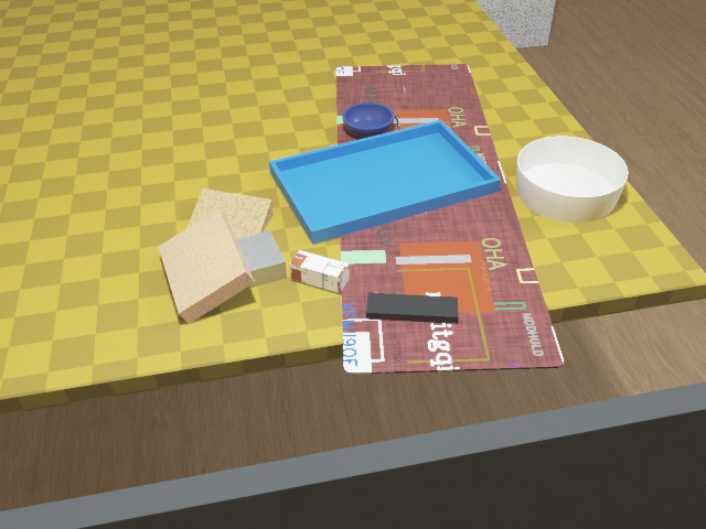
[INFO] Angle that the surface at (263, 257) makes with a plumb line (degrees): 90
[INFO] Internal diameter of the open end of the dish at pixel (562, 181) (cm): 13.4
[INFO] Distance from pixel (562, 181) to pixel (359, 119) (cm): 31.0
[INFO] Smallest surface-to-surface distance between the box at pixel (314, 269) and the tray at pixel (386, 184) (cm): 4.1
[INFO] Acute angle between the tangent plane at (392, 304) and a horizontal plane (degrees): 0
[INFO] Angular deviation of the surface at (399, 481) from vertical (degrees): 0
